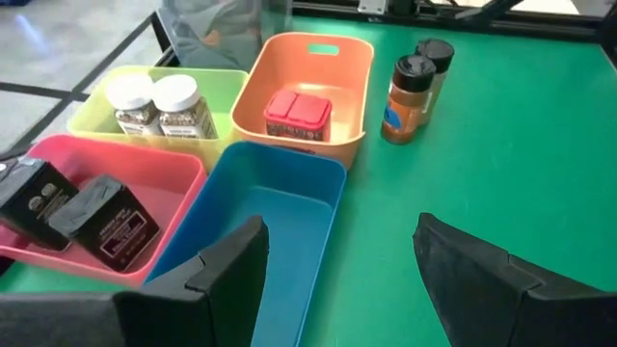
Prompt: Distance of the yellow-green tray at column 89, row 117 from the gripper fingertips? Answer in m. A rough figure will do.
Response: approx. 0.39 m

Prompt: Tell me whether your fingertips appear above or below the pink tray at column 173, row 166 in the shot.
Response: below

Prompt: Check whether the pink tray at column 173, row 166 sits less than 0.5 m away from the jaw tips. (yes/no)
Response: yes

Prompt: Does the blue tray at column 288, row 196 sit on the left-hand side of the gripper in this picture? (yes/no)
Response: yes

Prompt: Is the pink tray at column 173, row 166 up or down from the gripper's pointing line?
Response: down

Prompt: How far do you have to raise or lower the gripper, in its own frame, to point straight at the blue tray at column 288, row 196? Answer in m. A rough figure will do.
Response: 0.09 m down

